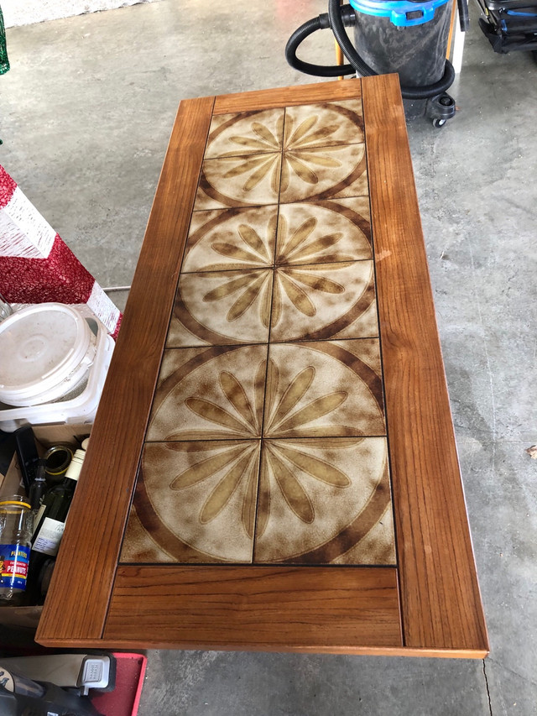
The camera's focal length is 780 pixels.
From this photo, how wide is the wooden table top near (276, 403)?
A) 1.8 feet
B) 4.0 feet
A) 1.8 feet

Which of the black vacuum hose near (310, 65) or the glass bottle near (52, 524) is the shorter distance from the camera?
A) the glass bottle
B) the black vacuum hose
A) the glass bottle

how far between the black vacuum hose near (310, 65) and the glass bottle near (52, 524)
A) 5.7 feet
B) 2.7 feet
A) 5.7 feet

